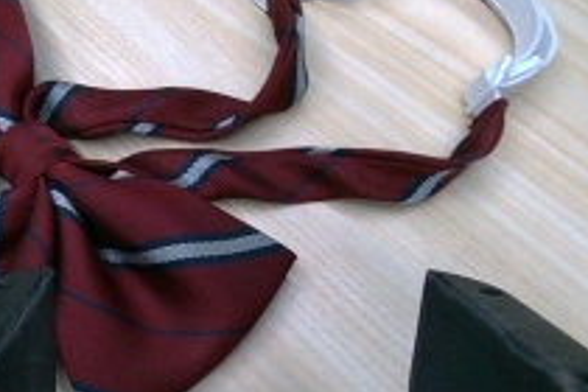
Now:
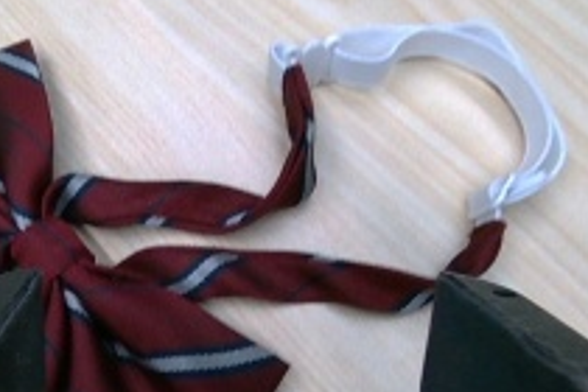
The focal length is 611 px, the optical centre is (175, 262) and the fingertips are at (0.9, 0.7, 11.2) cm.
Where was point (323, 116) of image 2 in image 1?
[308, 27]
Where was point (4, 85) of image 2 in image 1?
out of view
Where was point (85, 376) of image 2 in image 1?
[77, 275]
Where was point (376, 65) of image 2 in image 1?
out of view
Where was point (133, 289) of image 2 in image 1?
[125, 180]
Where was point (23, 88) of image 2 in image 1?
[0, 3]
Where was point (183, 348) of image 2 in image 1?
[182, 237]
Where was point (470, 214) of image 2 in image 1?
[467, 109]
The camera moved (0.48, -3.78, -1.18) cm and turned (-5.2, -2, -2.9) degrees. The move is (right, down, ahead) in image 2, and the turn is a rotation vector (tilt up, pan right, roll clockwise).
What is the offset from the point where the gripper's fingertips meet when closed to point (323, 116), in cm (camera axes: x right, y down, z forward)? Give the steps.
In image 1: (308, 27)
Lens distortion: small
Corrected for the turn = (308, 27) rotated by (5.2, 2, 2.9) degrees = (350, -33)
Shift in y = -33 - 116 = -149 px
Pixels from centre = -33 - 262 = -295 px
Depth = (focal length * move down - pixels from centre * move ahead) / shift = (611 * (-3.78) - (-295) * (-1.18)) / (-149) = (-2309.58 - 348.1) / (-149) = -2657.68 / (-149) = 17.8 cm
Right of the camera = (x - centre x) * depth / focal length = (323 - 175) * 17.8 / 611 = 4.3 cm
Down from the camera = (y - centre y) * depth / focal length = (116 - 262) * 17.8 / 611 = -4.3 cm
From the fingertips = (right, down, depth) - fingertips = (4.3, -4.3, 17.8) - (0.9, 0.7, 11.2) = (3.4, -5.0, 6.6) cm
If I closed now, would that point be between the fingertips? no
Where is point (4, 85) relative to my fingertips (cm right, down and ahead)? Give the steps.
In image 1: out of view, so can't triangulate
Depth by eye ≈ 17.0 cm
Right of the camera = (x - centre x) * depth / focal length = (4 - 175) * 17.0 / 611 = -4.8 cm
Down from the camera = (y - centre y) * depth / focal length = (85 - 262) * 17.0 / 611 = -4.9 cm
From the fingertips = (right, down, depth) - fingertips = (-4.8, -4.9, 17.0) - (0.9, 0.7, 11.2) = (-5.7, -5.6, 5.8) cm
If I closed now, would that point be between the fingertips? no
